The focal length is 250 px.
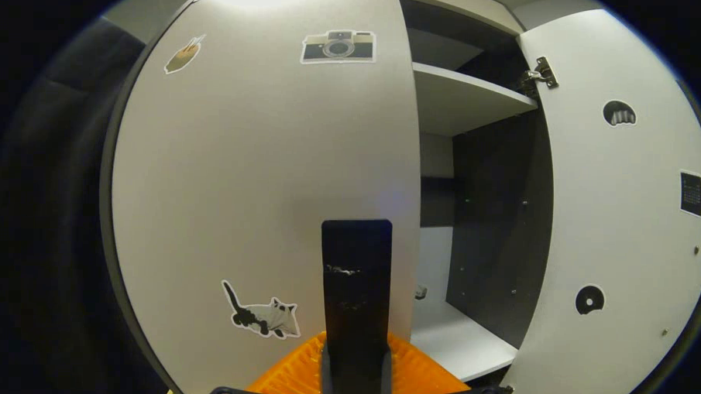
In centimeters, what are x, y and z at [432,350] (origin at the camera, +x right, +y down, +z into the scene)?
(14.0, 28.9, 32.5)

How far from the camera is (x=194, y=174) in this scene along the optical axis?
15.2cm

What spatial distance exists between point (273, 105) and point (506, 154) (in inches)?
14.57

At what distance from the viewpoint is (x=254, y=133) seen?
0.161 metres

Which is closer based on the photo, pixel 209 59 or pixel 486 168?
pixel 209 59

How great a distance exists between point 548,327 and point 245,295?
0.388 m

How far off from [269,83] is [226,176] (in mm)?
85

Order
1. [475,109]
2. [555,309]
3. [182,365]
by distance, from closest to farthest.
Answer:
[182,365] → [555,309] → [475,109]

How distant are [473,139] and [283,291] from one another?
46.2 cm

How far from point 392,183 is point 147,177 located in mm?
188

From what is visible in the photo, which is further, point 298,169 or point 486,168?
point 486,168

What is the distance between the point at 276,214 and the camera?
0.527 feet

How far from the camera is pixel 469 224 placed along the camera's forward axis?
0.462 meters

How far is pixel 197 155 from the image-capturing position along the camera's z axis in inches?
6.02

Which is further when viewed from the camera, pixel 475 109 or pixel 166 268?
pixel 475 109

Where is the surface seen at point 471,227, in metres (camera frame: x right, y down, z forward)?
(0.244, 0.064, 0.454)

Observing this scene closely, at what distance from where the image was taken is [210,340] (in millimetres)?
146

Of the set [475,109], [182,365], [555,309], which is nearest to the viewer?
[182,365]

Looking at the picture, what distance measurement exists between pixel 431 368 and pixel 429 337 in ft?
1.206

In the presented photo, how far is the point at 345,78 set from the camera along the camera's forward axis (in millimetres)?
170

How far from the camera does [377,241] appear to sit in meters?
0.104

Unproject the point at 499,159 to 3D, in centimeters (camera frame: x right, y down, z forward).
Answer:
(25.9, -8.3, 37.4)

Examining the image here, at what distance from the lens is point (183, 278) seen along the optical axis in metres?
0.147
